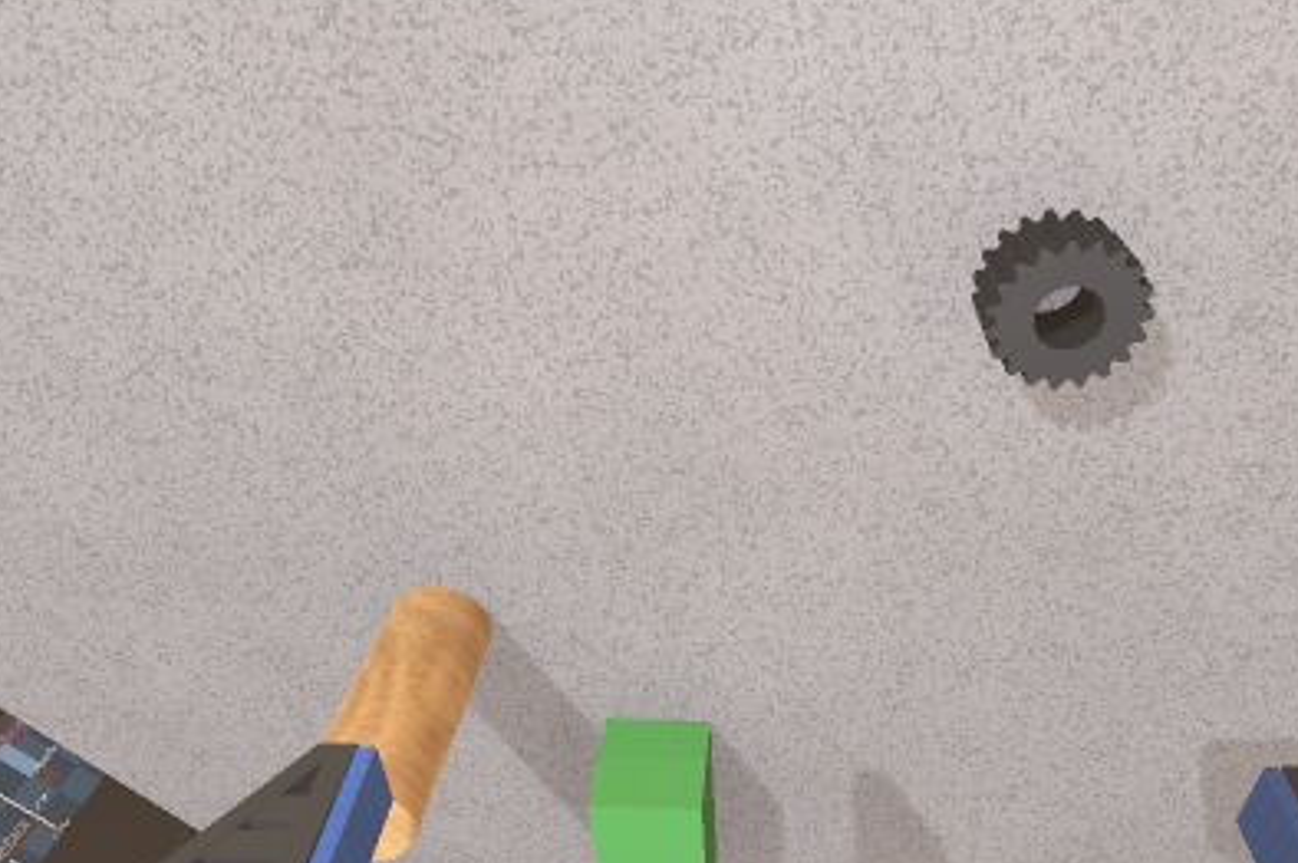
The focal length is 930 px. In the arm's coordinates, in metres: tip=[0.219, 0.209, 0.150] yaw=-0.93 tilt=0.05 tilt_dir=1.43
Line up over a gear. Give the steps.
Gear: pixel (1072, 324)
Spot straight below the gripper: (807, 381)
Error right in the image ≈ 0.051 m
Error up in the image ≈ 0.020 m
Image right, in the arm's axes = (cos(yaw), sin(yaw)) = (cos(-0.93), sin(-0.93)) = (0.598, -0.802)
Image up, in the arm's axes = (-sin(yaw), cos(yaw)) = (0.802, 0.598)
Move = error right × image right + error up × image up = 0.051 × (0.598, -0.802) + 0.020 × (0.802, 0.598) = (0.047, -0.029) m
Target = tip + move = (0.219, 0.209) + (0.047, -0.029) = (0.266, 0.180) m
Distance to move = √(0.047² + (-0.029)²) = 0.055 m
Lined up to begin with (within 0.02 m)? 0.055 ≥ 0.02, so no
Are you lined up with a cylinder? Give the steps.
Cylinder: pixel (416, 699)
Spot straight below the gripper: (807, 381)
Error right in the image ≈ -0.085 m
Error up in the image ≈ -0.067 m
Image right, in the arm's axes = (cos(yaw), sin(yaw)) = (cos(-0.93), sin(-0.93)) = (0.598, -0.802)
Image up, in the arm's axes = (-sin(yaw), cos(yaw)) = (0.802, 0.598)
Move = error right × image right + error up × image up = -0.085 × (0.598, -0.802) + (-0.067) × (0.802, 0.598) = (-0.105, 0.028) m
Target = tip + move = (0.219, 0.209) + (-0.105, 0.028) = (0.114, 0.237) m
Distance to move = √((-0.105)² + 0.028²) = 0.109 m
Lined up (within 0.02 m)? 0.109 ≥ 0.02, so no
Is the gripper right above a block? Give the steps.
Block: pixel (657, 828)
Spot straight below the gripper: (807, 381)
Error right in the image ≈ -0.033 m
Error up in the image ≈ -0.121 m
Image right, in the arm's axes = (cos(yaw), sin(yaw)) = (cos(-0.93), sin(-0.93)) = (0.598, -0.802)
Image up, in the arm's axes = (-sin(yaw), cos(yaw)) = (0.802, 0.598)
Move = error right × image right + error up × image up = -0.033 × (0.598, -0.802) + (-0.121) × (0.802, 0.598) = (-0.117, -0.046) m
Target = tip + move = (0.219, 0.209) + (-0.117, -0.046) = (0.102, 0.163) m
Distance to move = √((-0.117)² + (-0.046)²) = 0.126 m
Lined up (within 0.02 m)? 0.126 ≥ 0.02, so no
